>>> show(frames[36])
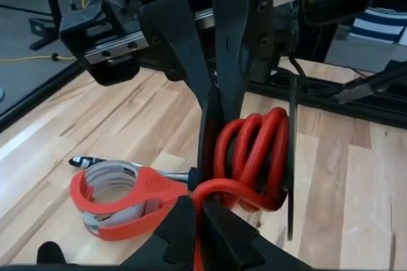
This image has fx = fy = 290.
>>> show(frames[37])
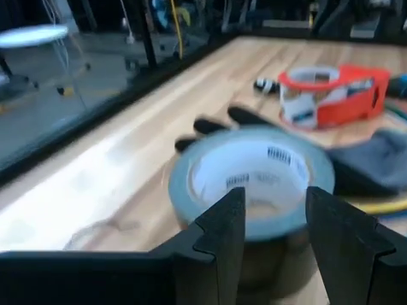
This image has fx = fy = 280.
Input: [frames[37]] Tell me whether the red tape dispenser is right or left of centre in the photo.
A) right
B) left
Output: A
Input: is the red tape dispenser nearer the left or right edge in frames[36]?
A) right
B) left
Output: B
